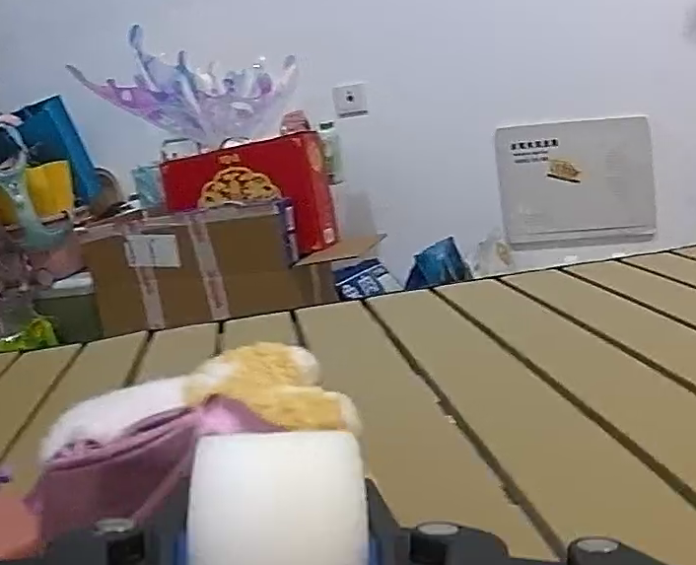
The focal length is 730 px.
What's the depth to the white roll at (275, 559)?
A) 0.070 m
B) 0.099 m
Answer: B) 0.099 m
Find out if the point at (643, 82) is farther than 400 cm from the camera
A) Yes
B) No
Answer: B) No
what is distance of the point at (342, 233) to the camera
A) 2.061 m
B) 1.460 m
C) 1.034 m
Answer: A) 2.061 m
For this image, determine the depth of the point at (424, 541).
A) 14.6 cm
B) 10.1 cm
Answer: B) 10.1 cm
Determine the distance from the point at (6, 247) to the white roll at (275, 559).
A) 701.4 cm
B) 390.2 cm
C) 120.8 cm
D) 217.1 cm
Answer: D) 217.1 cm
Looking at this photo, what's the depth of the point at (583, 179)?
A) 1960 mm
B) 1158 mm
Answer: A) 1960 mm
